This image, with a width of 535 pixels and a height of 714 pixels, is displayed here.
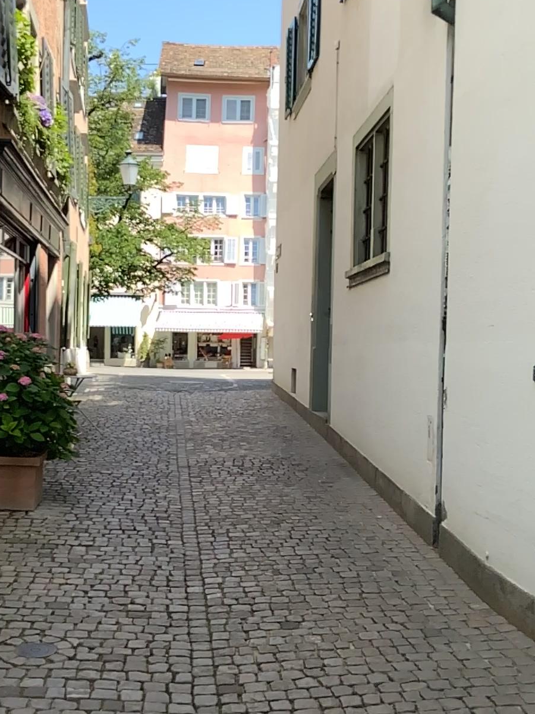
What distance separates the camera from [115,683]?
3.84 meters

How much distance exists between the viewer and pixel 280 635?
4424mm

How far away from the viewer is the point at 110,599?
486 cm

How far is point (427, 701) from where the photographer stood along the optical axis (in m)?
3.71

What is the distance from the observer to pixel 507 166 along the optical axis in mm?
4809

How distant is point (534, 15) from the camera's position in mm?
4529
